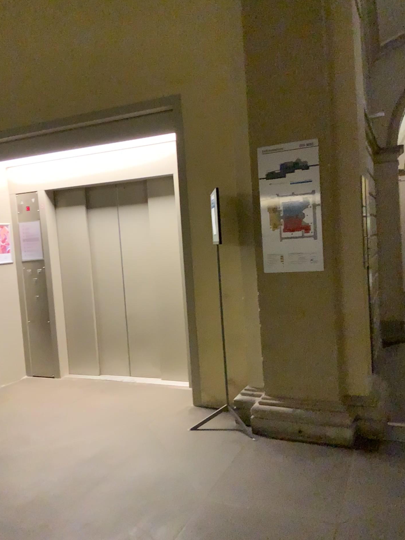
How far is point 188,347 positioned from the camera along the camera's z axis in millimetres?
4008

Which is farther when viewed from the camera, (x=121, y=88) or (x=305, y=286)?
(x=121, y=88)

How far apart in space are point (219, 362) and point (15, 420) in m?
1.79

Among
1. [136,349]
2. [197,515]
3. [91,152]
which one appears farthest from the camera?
[136,349]

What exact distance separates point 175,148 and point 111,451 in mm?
2503

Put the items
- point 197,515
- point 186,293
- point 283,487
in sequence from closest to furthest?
point 197,515 < point 283,487 < point 186,293

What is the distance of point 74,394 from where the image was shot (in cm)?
451

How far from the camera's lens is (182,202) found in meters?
3.94

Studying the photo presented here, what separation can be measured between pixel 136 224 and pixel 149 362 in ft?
4.83

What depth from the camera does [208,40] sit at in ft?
12.3

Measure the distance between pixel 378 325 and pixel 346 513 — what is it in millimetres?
1538

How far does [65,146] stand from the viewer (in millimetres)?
4479

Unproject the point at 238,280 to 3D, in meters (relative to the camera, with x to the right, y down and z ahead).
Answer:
(0.30, 0.09, 3.79)

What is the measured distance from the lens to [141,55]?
399 cm

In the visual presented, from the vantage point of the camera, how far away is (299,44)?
123 inches

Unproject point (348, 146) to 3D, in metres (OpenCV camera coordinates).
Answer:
(1.04, -0.88, 3.25)

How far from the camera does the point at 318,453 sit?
3.02m

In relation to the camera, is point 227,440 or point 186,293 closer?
point 227,440

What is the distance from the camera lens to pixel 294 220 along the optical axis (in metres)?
3.24

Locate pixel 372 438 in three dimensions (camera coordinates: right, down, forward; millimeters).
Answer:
(1136, 1124, 3088)

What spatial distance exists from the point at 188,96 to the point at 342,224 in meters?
1.69

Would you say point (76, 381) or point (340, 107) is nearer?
point (340, 107)

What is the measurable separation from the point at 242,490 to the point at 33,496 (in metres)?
1.23
